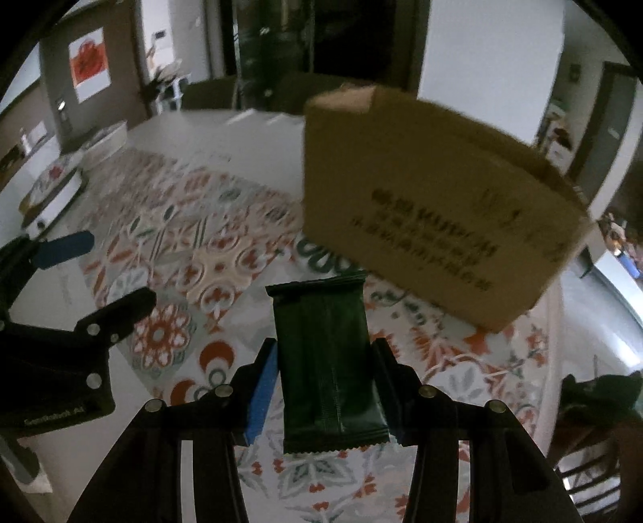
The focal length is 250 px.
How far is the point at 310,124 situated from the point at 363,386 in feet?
0.579

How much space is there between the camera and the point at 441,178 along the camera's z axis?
0.138m

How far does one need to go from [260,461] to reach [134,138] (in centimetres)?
100.3

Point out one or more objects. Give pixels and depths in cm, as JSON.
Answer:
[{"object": "dark green wrapped bar", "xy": [325, 362], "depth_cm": 11.0}, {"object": "brown cardboard box", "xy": [434, 200], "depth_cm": 15.2}]

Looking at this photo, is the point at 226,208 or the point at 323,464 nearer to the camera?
the point at 323,464

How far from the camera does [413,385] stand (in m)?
0.075

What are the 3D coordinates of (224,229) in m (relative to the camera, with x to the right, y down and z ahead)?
(-0.125, -0.060, 0.286)

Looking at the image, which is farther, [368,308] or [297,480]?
[368,308]

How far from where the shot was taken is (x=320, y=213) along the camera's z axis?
0.737ft

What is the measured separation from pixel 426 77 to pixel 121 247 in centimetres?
126.9

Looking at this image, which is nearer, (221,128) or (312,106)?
(312,106)

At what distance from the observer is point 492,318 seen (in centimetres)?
18.8

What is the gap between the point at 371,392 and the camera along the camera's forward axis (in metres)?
0.103

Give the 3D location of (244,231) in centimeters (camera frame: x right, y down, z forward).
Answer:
(-9.8, -5.5, 28.4)

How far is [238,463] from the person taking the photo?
0.144 metres

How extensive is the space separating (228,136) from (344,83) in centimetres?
31.6

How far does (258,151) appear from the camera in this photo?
41.3 cm

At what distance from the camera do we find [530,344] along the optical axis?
0.649 feet
